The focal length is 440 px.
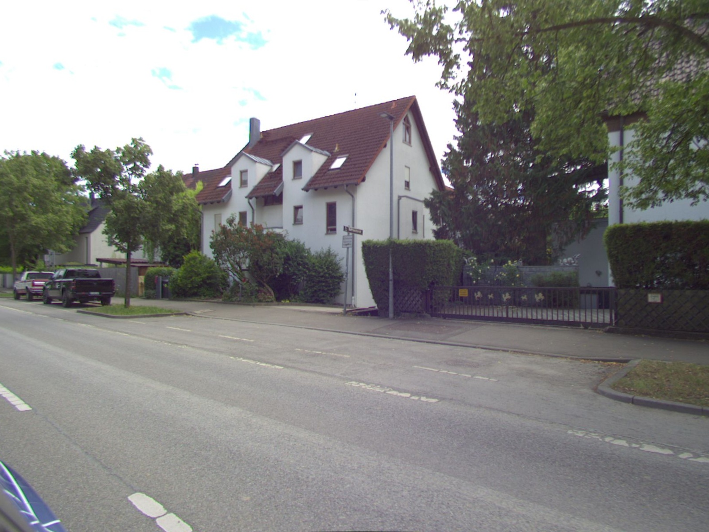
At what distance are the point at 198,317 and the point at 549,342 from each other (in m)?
13.1

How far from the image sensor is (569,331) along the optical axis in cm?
1005

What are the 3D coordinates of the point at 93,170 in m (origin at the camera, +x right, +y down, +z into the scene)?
(-9.99, -3.58, 17.19)

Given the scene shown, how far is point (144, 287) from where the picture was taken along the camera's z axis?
26.4 metres

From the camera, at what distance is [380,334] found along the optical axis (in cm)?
1116

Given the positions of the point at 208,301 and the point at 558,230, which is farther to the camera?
the point at 208,301

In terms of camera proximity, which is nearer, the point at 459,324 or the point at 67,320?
the point at 459,324

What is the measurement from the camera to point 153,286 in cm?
2608

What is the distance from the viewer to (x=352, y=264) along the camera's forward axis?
864 inches

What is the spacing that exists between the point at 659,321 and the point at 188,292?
21.0 meters

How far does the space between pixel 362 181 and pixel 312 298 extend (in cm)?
610

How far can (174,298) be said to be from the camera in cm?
2427

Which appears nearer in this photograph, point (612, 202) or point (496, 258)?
point (612, 202)

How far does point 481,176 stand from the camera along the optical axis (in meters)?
19.4

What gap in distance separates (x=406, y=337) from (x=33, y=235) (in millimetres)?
36368

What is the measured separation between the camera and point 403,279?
13.5 metres

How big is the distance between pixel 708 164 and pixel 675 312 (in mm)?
2903

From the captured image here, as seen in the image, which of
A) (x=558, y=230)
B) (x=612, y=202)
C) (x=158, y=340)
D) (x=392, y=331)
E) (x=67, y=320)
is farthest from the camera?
(x=558, y=230)

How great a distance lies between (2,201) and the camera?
32.0 metres

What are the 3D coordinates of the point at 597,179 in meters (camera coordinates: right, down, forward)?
(11.97, -4.13, 21.39)

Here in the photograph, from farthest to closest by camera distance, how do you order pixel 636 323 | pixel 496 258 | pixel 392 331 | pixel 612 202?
pixel 496 258, pixel 612 202, pixel 392 331, pixel 636 323

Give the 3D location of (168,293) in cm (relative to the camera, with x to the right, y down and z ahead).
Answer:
(-1028, 147, 2476)

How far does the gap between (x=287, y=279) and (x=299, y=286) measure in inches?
59.2
